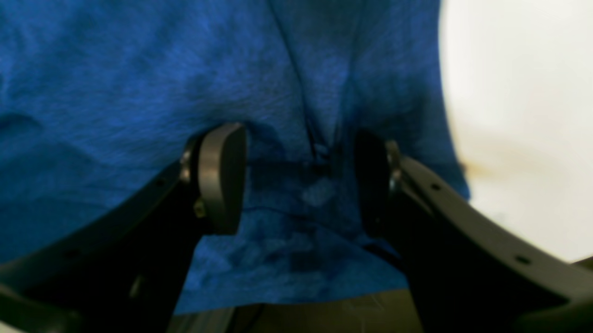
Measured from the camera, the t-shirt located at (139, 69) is 115 millimetres away.
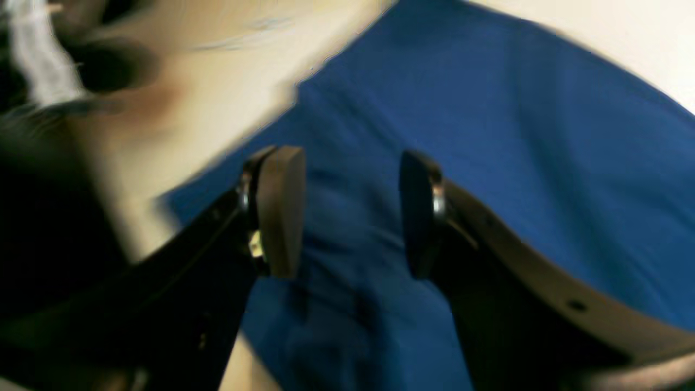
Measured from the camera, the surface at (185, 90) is 409 millimetres away.
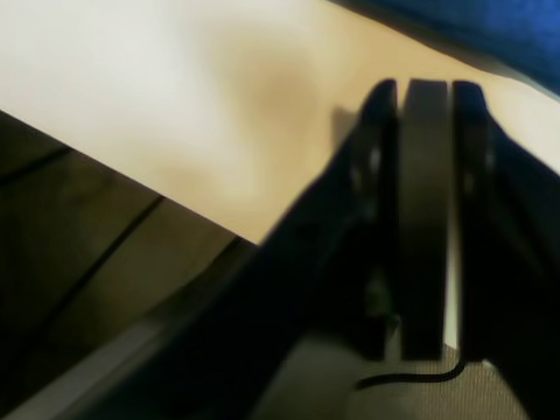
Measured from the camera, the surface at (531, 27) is 141 millimetres away.
